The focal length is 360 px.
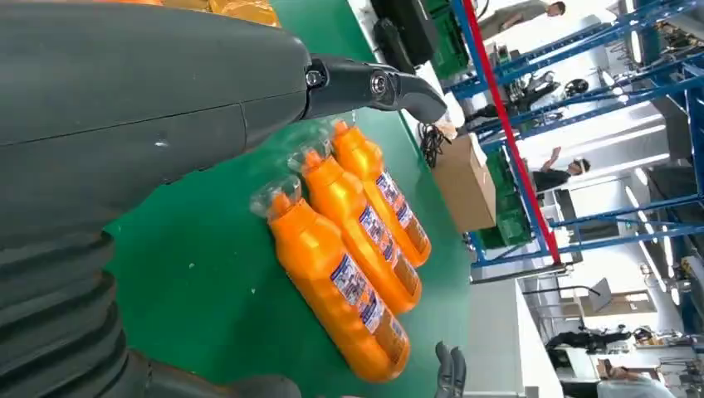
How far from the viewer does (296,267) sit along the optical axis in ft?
1.223

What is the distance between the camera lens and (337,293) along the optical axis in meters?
0.390

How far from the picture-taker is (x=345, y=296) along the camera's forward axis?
1.300 feet

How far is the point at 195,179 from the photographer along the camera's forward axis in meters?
0.339

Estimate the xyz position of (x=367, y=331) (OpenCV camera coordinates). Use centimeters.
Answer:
(1.2, 15.2, 41.4)

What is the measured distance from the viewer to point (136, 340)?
260mm

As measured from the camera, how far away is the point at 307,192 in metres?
0.457

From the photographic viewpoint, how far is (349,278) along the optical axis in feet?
1.324

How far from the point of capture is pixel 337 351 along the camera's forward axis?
17.65 inches

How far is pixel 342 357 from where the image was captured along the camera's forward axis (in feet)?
1.488
